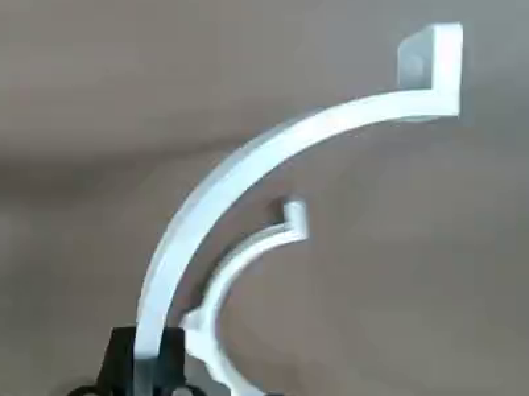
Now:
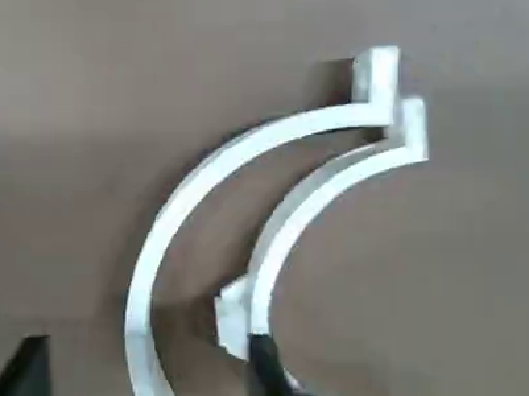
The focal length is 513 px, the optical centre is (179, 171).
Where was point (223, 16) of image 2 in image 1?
[195, 141]
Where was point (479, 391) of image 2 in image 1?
[377, 391]
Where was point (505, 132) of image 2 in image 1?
[385, 216]
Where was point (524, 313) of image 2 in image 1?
[405, 338]
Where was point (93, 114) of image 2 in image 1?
[113, 202]
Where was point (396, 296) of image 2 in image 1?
[315, 324]
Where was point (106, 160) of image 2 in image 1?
[122, 231]
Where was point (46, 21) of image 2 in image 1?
[85, 145]
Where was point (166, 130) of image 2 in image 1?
[160, 212]
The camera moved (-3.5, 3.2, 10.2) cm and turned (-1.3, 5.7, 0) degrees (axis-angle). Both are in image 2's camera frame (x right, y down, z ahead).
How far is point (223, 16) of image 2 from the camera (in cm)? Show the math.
Match in image 1: (195, 141)
Lens distortion: small
Corrected for the turn = (195, 141) rotated by (1.3, -5.7, 0) degrees = (144, 129)
Shift in y = 129 - 16 = 113 px
Pixels from centre = 129 - 171 = -42 px
Depth = (focal length × move down - pixels from centre × move ahead) / shift = (513 × 3.2 - (-42) × 10.2) / 113 = (1641.6 - (-428.4)) / 113 = 2070 / 113 = 18.3 cm
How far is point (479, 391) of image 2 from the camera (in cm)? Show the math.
Match in image 1: (377, 391)
Lens distortion: small
Corrected for the turn = (377, 391) rotated by (1.3, -5.7, 0) degrees = (319, 371)
Shift in x = 319 - 479 = -160 px
Pixels from centre = 319 - 179 = 140 px
Depth = (focal length × move right - pixels from centre × move ahead) / shift = (513 × (-3.5) - 140 × 10.2) / (-160) = (-1795.5 - 1428) / (-160) = -3223.5 / (-160) = 20.1 cm
